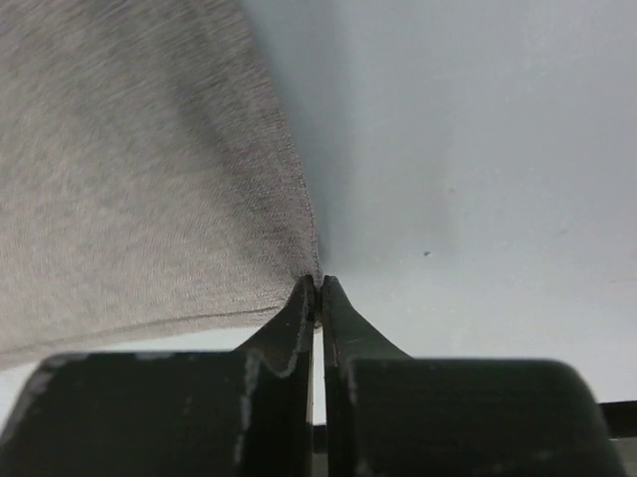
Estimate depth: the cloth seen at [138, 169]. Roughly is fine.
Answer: Its depth is about 13 centimetres.
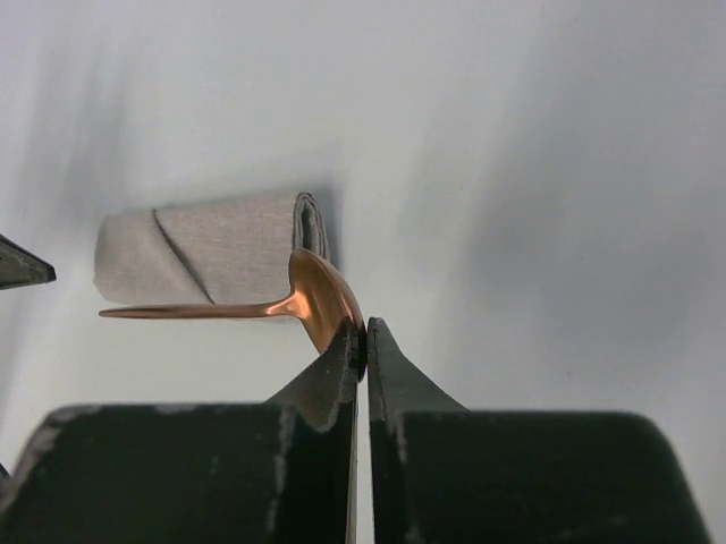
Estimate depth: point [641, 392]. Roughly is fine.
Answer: Its depth is about 22 centimetres.
